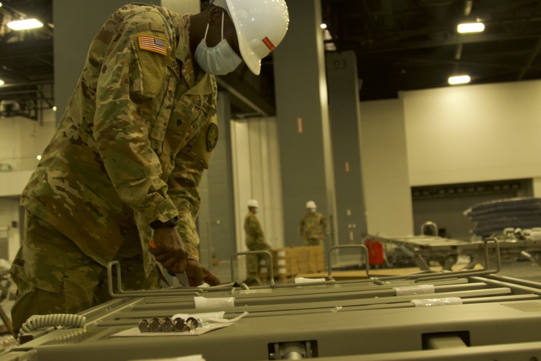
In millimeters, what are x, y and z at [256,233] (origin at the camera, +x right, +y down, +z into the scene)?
(-283, 1092, 12649)

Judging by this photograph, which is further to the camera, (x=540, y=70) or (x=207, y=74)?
(x=540, y=70)

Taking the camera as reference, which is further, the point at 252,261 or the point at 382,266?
the point at 382,266

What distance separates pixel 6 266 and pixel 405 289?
8001 millimetres

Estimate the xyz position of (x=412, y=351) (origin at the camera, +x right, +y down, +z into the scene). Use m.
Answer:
(0.26, 0.31, 1.12)

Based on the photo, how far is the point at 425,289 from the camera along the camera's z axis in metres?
1.81

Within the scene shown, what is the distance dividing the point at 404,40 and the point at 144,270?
18.1 m

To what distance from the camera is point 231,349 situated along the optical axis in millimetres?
1152

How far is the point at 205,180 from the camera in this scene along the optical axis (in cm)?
482

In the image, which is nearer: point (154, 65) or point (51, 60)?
point (154, 65)

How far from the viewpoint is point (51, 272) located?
2375 mm

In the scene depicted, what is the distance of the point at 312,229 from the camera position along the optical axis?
11.9 m

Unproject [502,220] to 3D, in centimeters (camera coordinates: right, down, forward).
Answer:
(503, 86, 1311)

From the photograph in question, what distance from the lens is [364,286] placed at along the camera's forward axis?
1996 millimetres

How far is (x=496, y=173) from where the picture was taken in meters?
22.1

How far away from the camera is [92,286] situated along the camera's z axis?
246cm

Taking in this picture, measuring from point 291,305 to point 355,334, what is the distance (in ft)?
1.70

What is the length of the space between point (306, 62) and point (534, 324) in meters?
11.1

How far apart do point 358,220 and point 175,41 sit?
1691 centimetres

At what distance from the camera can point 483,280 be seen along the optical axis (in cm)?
199

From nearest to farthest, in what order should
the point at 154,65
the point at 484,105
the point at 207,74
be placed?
the point at 154,65 → the point at 207,74 → the point at 484,105

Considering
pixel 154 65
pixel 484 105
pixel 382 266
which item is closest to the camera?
pixel 154 65

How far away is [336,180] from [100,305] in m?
17.6
